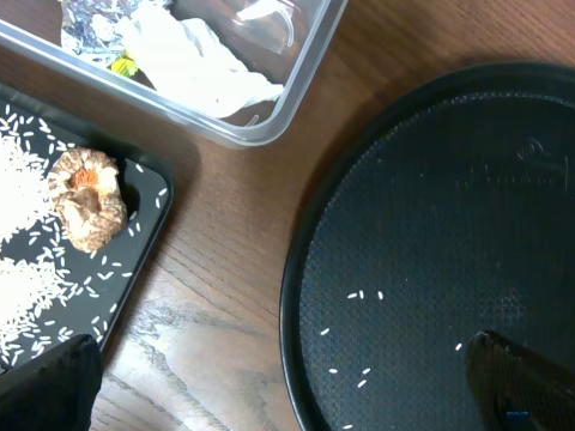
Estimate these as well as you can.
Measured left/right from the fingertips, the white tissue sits 5.3 cm to the left.
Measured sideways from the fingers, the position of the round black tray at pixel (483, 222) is 14.8 cm to the right.
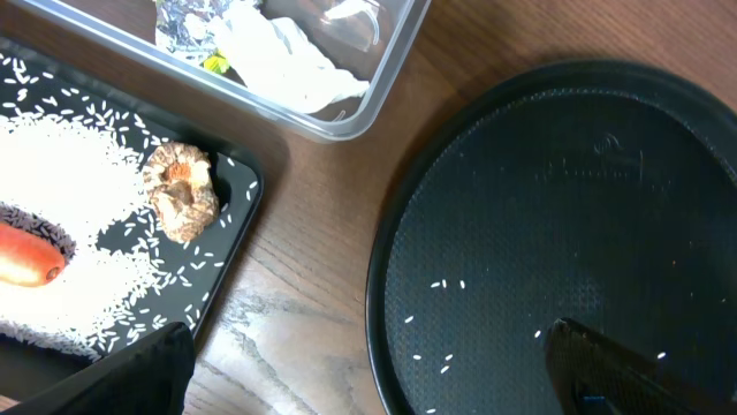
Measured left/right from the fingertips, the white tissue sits 5.6 cm to the left.
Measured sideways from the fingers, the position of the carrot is 20.9 cm to the left.
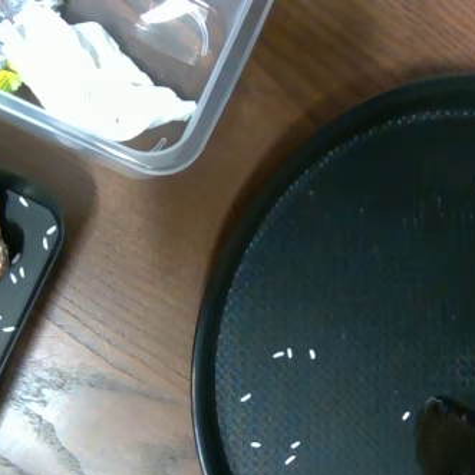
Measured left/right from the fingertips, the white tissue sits 5.3 cm to the left.
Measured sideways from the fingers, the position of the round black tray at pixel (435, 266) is 14.8 cm to the right.
